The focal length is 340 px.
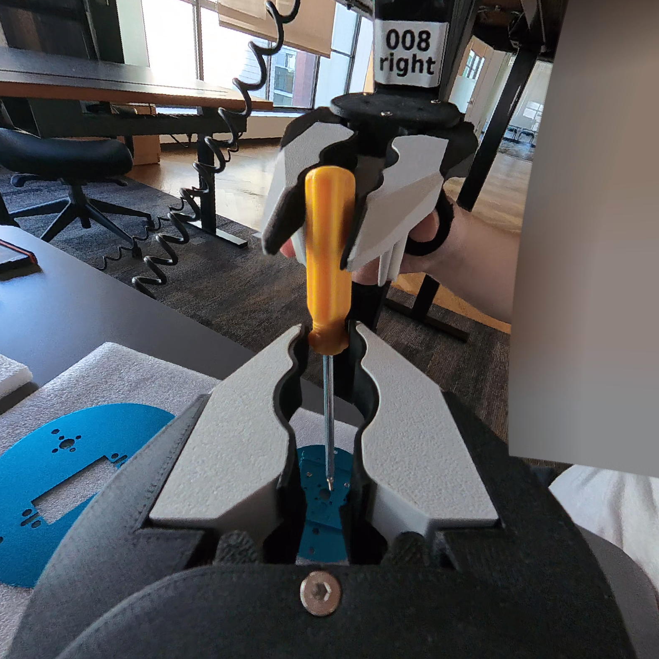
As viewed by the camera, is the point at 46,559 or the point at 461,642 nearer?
the point at 461,642

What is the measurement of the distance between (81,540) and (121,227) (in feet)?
7.878

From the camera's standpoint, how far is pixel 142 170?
291.6cm

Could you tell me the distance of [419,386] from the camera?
0.314 ft

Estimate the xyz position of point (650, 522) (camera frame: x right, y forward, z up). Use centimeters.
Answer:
(23.4, 23.2, -14.1)

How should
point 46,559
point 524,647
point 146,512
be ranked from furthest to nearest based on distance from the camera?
point 46,559 → point 146,512 → point 524,647

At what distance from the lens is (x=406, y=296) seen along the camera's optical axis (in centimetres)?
201.1

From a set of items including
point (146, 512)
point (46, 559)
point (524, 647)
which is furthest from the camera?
point (46, 559)

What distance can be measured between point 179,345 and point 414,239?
235mm

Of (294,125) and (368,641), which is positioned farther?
(294,125)

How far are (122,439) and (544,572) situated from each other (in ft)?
0.835

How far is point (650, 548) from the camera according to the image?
22.3 cm

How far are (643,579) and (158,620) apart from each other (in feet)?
1.041

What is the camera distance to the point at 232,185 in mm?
3107

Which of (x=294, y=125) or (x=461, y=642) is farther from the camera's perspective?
(x=294, y=125)

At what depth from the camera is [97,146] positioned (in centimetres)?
166.9

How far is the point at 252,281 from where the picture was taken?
184.6 centimetres

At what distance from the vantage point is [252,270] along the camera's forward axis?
6.392ft

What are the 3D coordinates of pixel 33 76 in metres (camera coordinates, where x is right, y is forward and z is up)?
(-0.839, 1.031, 0.712)

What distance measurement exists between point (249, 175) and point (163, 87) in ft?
7.098

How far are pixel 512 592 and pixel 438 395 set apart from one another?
0.049m

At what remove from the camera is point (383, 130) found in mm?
187

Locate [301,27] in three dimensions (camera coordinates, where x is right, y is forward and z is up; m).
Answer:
(-0.359, 4.748, 3.879)
